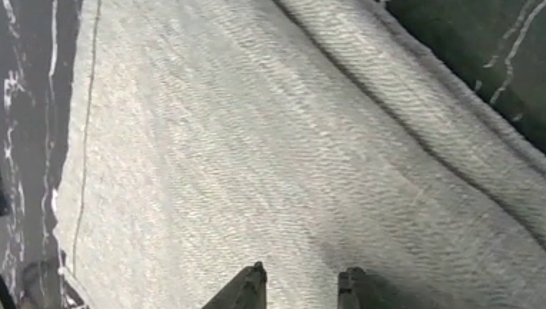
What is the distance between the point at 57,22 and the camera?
34.1cm

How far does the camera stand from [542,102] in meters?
0.112

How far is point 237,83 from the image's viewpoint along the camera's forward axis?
0.188 meters

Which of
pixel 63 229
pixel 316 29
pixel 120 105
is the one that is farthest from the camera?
pixel 63 229

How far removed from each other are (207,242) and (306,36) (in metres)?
0.089

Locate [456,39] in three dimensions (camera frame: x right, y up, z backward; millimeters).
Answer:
(38, 24, -127)

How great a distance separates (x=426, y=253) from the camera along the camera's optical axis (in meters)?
0.132

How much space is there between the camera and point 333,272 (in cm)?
16.1

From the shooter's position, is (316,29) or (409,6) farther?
(316,29)

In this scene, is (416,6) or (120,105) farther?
(120,105)

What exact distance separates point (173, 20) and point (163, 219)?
0.079 metres

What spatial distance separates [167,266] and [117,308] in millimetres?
77

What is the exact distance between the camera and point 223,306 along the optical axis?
11.4 cm

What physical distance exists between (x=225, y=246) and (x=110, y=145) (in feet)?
0.333

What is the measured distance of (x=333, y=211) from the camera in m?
0.158

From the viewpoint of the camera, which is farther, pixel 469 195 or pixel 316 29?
pixel 316 29

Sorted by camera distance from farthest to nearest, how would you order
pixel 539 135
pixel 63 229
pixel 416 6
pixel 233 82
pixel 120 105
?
1. pixel 63 229
2. pixel 120 105
3. pixel 233 82
4. pixel 416 6
5. pixel 539 135

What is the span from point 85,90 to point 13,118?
0.578 ft

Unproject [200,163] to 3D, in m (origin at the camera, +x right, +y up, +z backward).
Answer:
(-0.024, -0.004, -0.216)

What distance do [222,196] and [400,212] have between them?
0.083 m

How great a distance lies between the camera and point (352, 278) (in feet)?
0.427

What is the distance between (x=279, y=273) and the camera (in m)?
0.183

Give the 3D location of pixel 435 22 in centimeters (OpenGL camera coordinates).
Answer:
(3.5, 2.8, -13.1)
